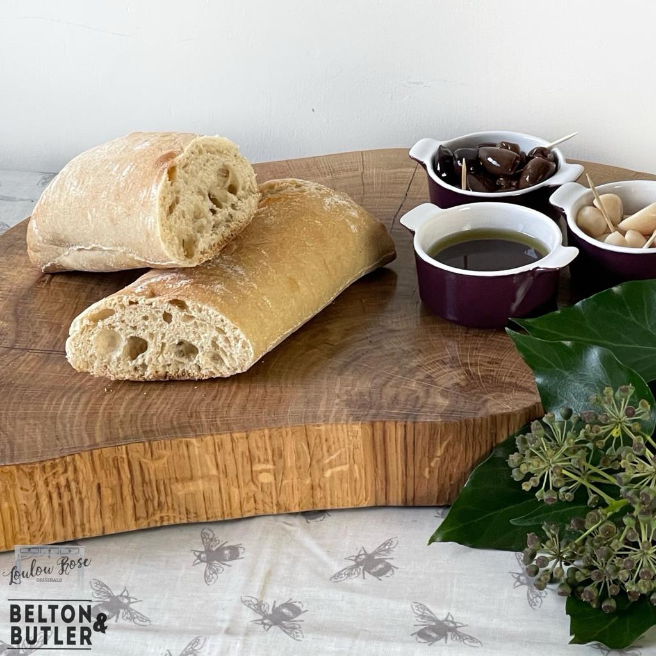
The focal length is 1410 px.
The loaf of bread @ (x=234, y=292) lies at a distance from the black olive @ (x=499, y=161) of about 20.4 centimetres.
The straight-line distance between the bowl of olive oil @ (x=486, y=261) and point (x=504, y=139) is 12.9 centimetres.
Along the camera's viewing axis, the loaf of bread @ (x=234, y=292) is 83.6 centimetres out.
